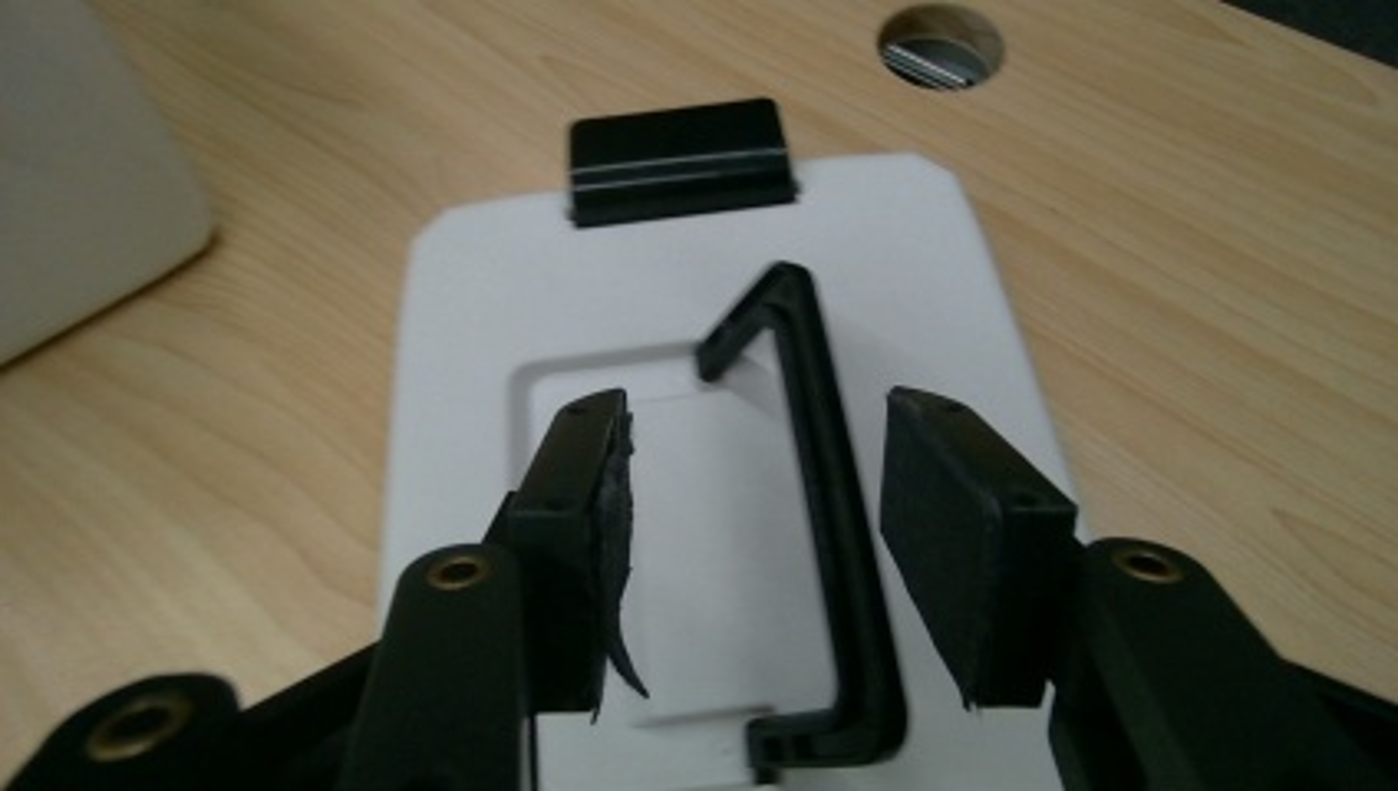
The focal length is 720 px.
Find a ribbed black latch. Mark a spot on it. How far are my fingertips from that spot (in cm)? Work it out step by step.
Where the fingertips would meet: at (754, 436), depth ≈ 11.2 cm
Ribbed black latch: at (680, 159), depth ≈ 21.4 cm
Ahead = object depth − fingertip depth = 21.4 − 11.2 = 10.2 cm
Right of the fingertips ≈ -1.4 cm
Down from the fingertips ≈ -7.7 cm
Straight-line distance = √(ahead² + right² + down²) = √(10.2² + (-1.4)² + (-7.7)²) = 12.9 cm
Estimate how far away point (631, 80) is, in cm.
28.2
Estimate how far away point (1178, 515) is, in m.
0.200
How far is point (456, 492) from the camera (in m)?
0.189
